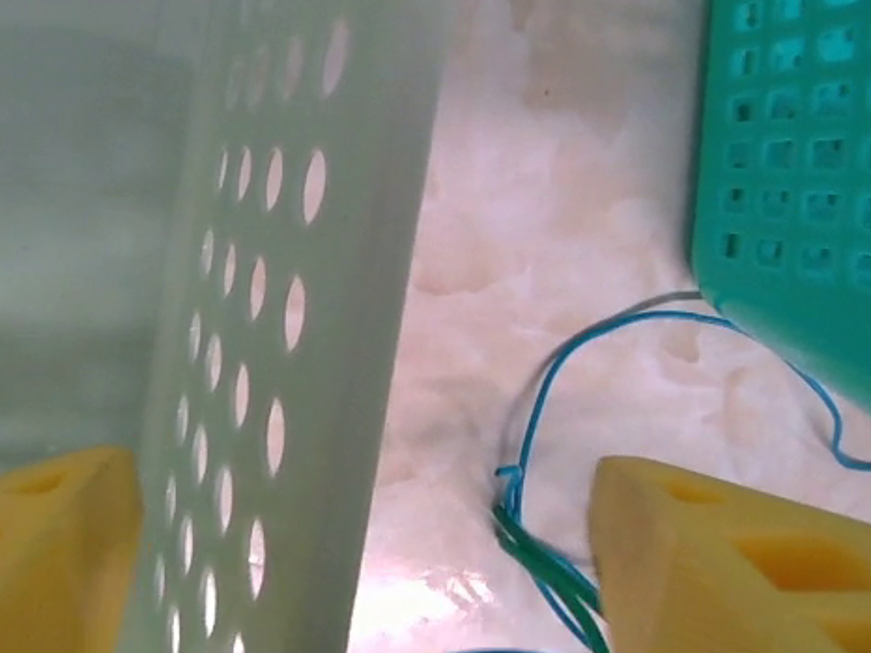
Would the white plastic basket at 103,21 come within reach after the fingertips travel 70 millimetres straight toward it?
No.
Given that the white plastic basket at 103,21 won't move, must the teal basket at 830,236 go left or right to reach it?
Left.
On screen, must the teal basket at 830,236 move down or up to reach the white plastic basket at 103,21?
Up.
